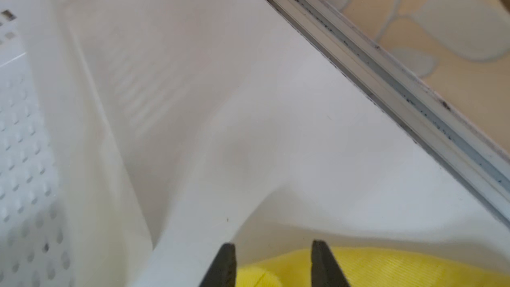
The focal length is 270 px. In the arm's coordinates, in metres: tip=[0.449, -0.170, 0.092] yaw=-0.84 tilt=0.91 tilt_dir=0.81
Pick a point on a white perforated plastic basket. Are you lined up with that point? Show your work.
White perforated plastic basket: pixel (14, 242)
Where the gripper would land, going straight down: (281, 254)
Gap right in the image ≈ -0.177 m
Gap up in the image ≈ 0.004 m
Image right, in the arm's axes = (cos(yaw), sin(yaw)) = (cos(-0.84), sin(-0.84)) = (0.667, -0.745)
Image up, in the arm's axes = (-sin(yaw), cos(yaw)) = (0.745, 0.667)
Move = gap right × image right + gap up × image up = -0.177 × (0.667, -0.745) + 0.004 × (0.745, 0.667) = (-0.115, 0.135) m
Goal = tip + move = (0.449, -0.170) + (-0.115, 0.135) = (0.334, -0.035) m
Distance to move = √((-0.115)² + 0.135²) = 0.177 m
Lined up (within 0.02 m)? 0.177 ≥ 0.02, so no
